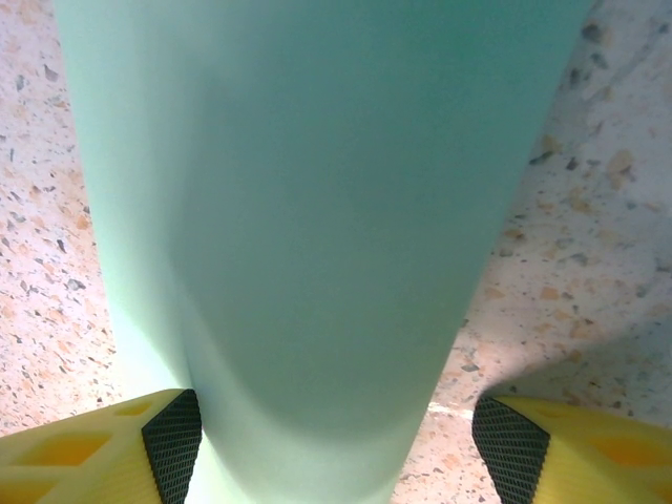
From the lens, the paper at (x=315, y=210) is about 7.6 cm away.
The in-plane displacement between the gripper axis and the paper at (x=315, y=210) amounts to 0.5 cm left and 4.6 cm up.
